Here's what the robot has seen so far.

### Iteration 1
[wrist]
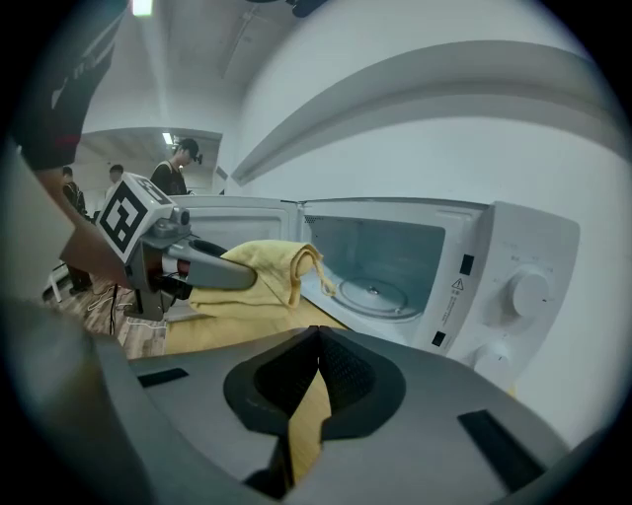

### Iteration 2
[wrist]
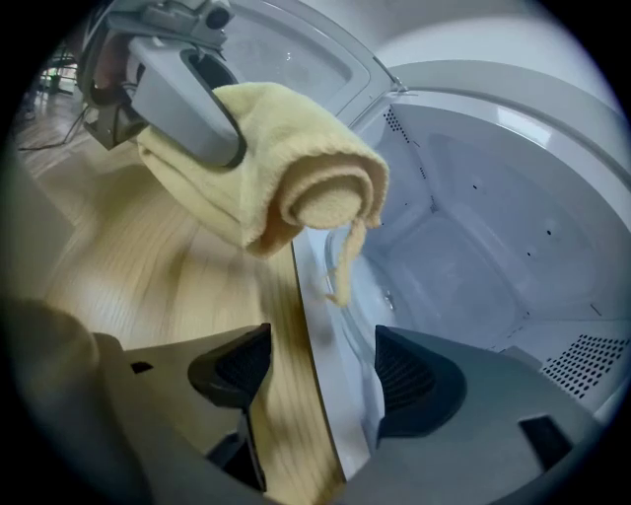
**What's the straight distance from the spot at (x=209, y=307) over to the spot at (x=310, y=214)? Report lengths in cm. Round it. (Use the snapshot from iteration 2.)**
~10 cm

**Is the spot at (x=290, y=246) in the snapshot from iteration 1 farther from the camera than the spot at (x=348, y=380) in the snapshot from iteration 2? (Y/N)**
Y

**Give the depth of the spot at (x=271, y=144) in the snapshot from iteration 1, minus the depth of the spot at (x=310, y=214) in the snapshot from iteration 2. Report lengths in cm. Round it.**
83 cm

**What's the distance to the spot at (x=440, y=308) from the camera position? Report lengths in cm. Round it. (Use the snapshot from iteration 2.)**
~24 cm

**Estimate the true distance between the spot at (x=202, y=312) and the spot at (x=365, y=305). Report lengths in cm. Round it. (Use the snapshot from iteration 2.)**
~15 cm

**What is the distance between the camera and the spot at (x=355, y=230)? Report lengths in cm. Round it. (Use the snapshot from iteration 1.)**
~51 cm

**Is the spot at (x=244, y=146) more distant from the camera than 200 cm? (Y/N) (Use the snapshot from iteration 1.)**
N

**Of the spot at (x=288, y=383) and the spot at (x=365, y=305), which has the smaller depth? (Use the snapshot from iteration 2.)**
The spot at (x=288, y=383)

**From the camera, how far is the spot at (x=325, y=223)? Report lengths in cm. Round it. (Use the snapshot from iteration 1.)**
~40 cm

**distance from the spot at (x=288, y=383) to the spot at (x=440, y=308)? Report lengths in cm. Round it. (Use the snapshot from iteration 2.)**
~31 cm

